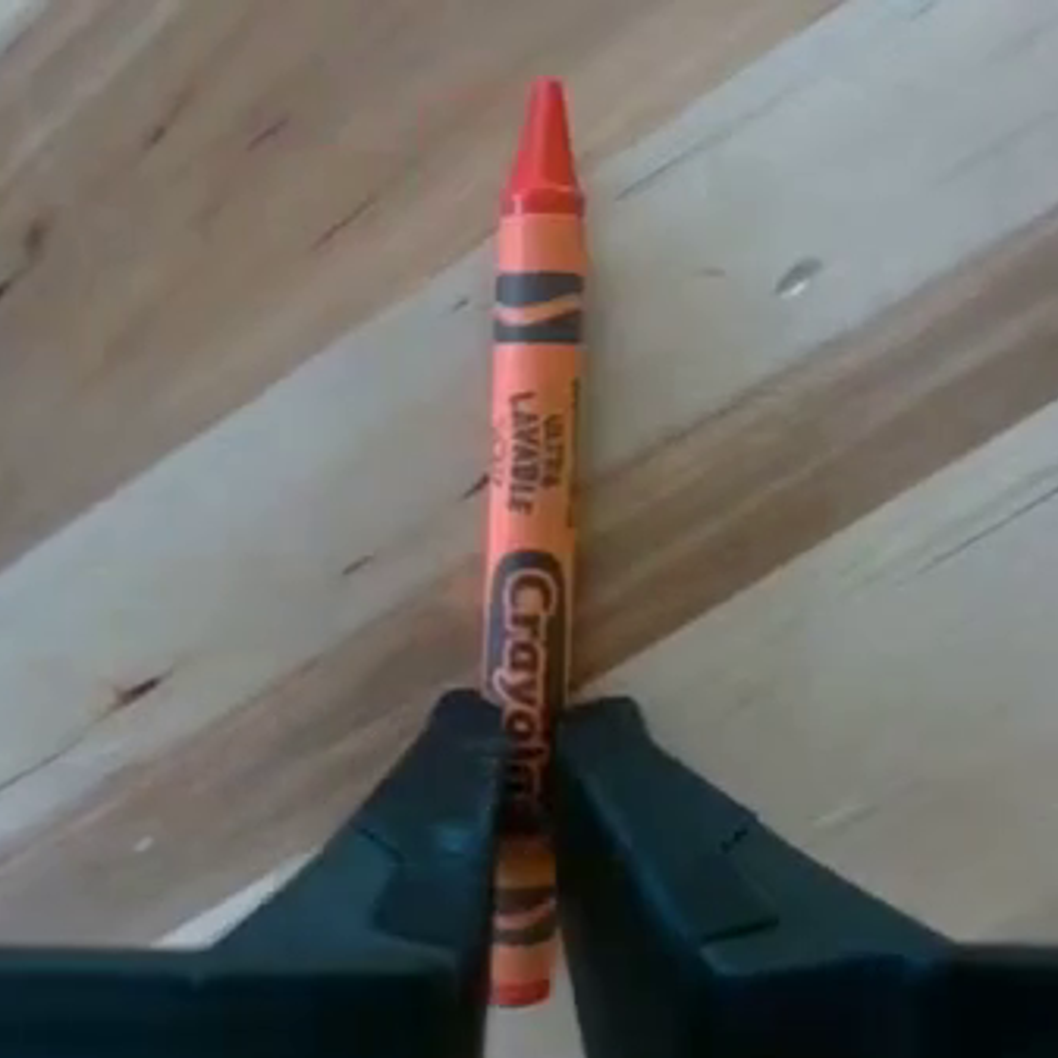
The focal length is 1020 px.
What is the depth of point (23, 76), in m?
0.088
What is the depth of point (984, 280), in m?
0.083
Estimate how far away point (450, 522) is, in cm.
9.2
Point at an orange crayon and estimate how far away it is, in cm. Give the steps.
Position in the image: (525, 469)
Endpoints: (511, 1006), (549, 81)
Apparent size = √((549 - 511)² + (1006 - 81)²) = 926 px
Actual size ≈ 8.2 cm
Depth = focal length · actual size / apparent size = 1020 · 8.2 / 926 = 9.0 cm
